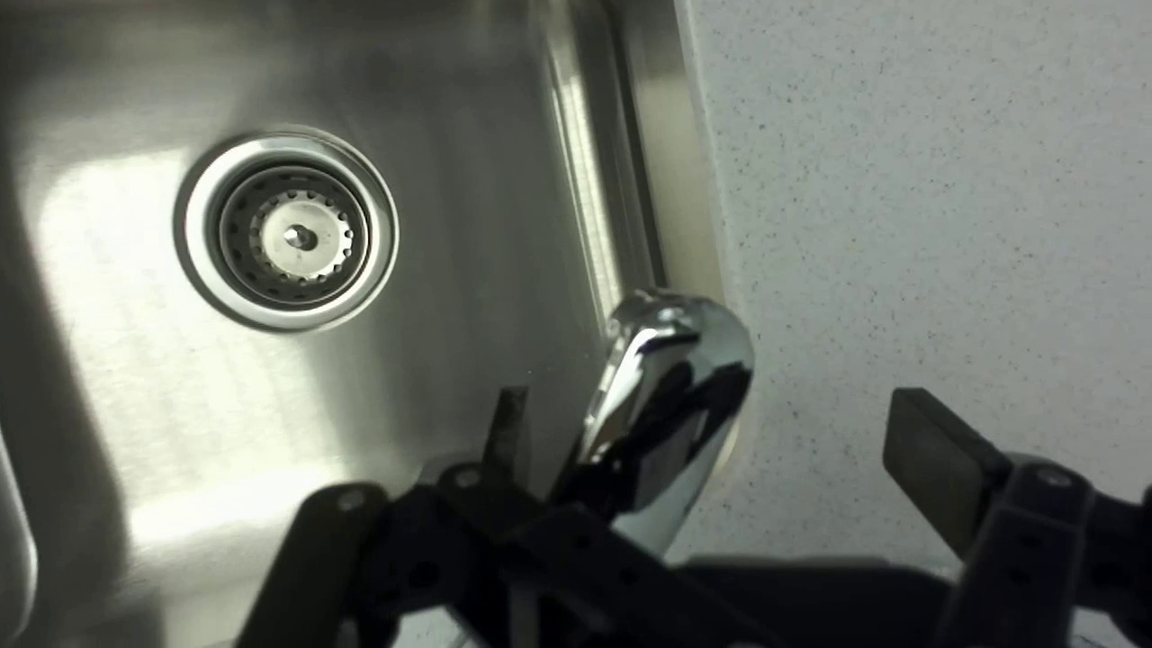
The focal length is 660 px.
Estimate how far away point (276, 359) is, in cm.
39.0
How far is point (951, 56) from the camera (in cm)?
29.9
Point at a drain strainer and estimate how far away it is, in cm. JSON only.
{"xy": [290, 214], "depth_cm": 40.0}
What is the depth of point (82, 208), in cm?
36.1
